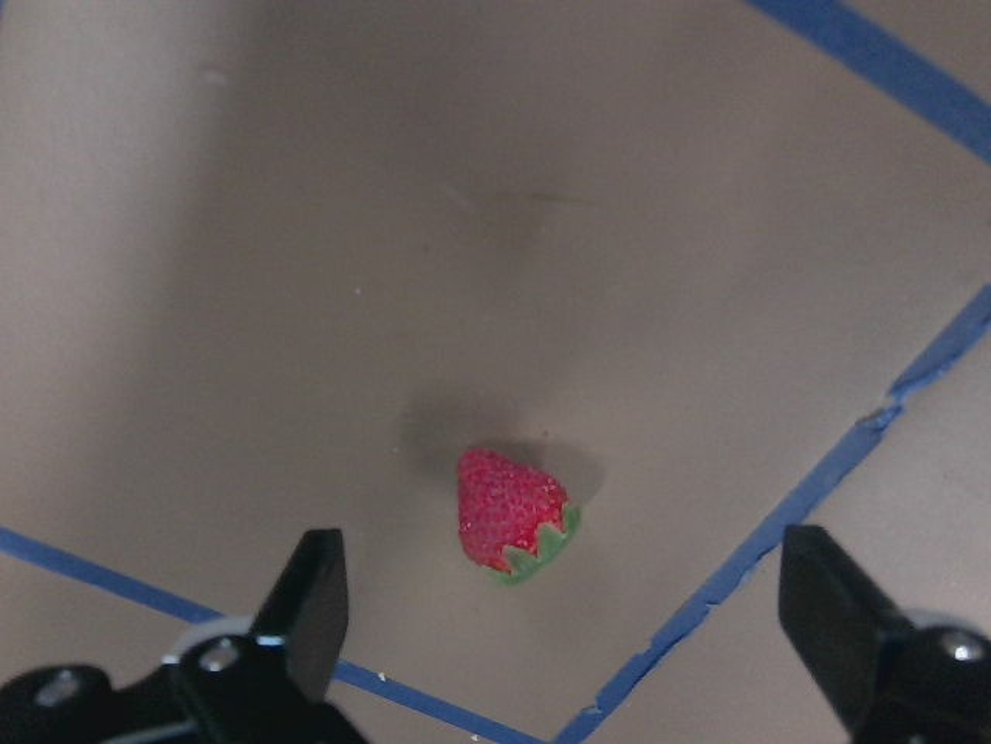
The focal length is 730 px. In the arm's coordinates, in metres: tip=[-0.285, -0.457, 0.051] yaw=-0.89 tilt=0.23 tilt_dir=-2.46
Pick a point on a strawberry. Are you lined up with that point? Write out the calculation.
Strawberry: pixel (517, 520)
Where the gripper would land: (552, 442)
Gap right in the image ≈ -0.010 m
Gap up in the image ≈ -0.009 m
Image right, in the arm's axes = (cos(yaw), sin(yaw)) = (cos(-0.89), sin(-0.89)) = (0.629, -0.777)
Image up, in the arm's axes = (-sin(yaw), cos(yaw)) = (0.777, 0.629)
Move = gap right * image right + gap up * image up = -0.010 * (0.629, -0.777) + (-0.009) * (0.777, 0.629) = (-0.013, 0.002) m
New position = tip + move = (-0.285, -0.457) + (-0.013, 0.002) = (-0.298, -0.455) m
Length of the move = sqrt((-0.013)^2 + 0.002^2) = 0.013 m
Lined up (within 0.02 m)? 0.013 < 0.02, so yes
